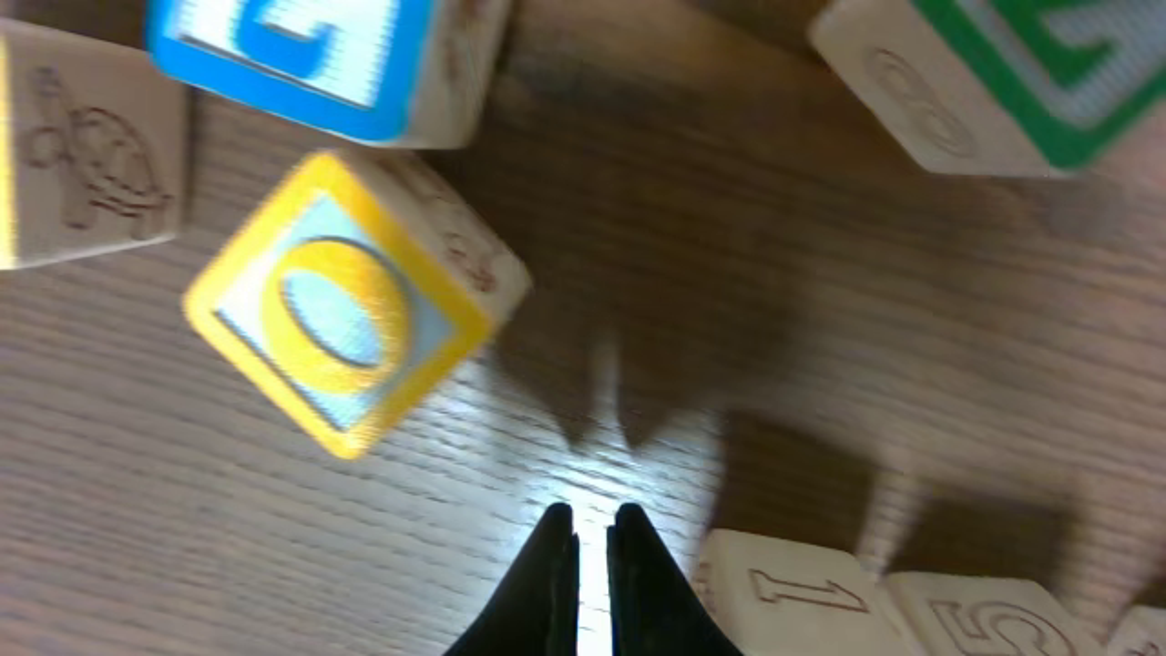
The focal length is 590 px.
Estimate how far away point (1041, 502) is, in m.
0.108
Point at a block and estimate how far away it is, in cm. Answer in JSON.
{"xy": [361, 285], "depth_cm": 7.2}
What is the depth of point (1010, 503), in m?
0.108
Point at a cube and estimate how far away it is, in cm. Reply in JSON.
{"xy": [370, 70], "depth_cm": 6.5}
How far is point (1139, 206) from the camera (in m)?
0.093
